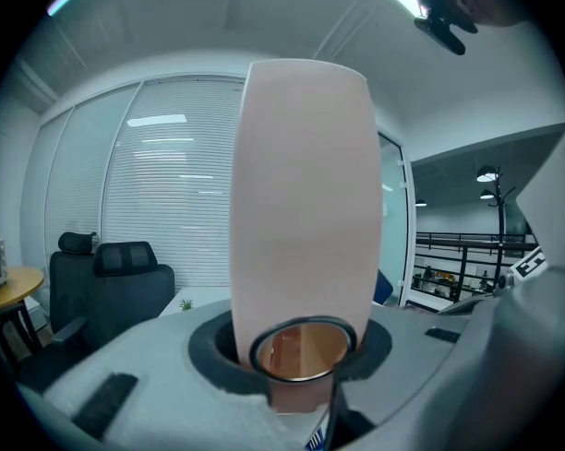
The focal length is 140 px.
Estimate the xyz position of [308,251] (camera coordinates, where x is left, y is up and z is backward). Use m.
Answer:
(-0.010, -0.010, -0.051)

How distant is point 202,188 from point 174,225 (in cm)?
27.9

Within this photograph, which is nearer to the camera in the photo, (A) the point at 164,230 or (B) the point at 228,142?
(A) the point at 164,230

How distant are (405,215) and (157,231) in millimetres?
2627

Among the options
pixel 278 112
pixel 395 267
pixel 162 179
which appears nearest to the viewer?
pixel 278 112

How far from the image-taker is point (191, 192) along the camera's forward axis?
0.750m

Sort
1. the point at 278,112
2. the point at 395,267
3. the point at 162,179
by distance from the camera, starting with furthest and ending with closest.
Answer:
1. the point at 395,267
2. the point at 162,179
3. the point at 278,112

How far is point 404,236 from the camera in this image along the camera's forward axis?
5.047 feet

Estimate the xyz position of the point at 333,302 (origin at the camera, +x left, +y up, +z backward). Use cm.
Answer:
(-2.2, -3.3, -5.3)

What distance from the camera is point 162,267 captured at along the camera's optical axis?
0.641 metres

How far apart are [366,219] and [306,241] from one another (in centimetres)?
2.7

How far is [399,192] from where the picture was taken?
5.088ft

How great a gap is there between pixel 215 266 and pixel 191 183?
525 mm

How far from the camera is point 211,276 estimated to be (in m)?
0.781

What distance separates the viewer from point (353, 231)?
0.052m

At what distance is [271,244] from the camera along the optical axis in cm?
5.1

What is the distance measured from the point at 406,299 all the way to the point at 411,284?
0.778 feet

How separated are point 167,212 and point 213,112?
0.767 meters

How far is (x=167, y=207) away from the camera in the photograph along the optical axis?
2.309 feet

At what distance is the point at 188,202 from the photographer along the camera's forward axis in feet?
2.446

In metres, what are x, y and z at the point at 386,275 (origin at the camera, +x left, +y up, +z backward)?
(-1.373, -0.666, -1.522)

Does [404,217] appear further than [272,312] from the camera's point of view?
Yes

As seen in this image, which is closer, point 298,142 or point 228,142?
point 298,142
